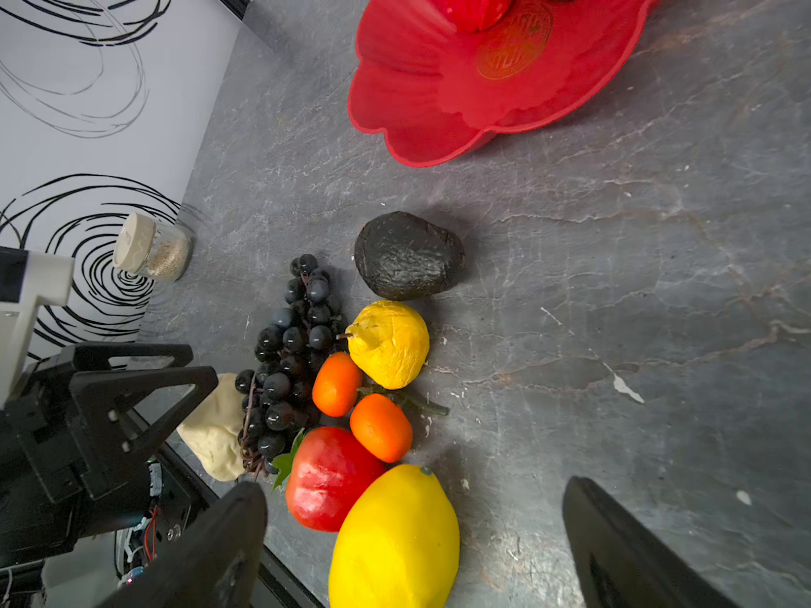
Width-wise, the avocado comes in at 7 cm.
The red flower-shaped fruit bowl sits 29 cm from the camera.
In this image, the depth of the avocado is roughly 21 cm.
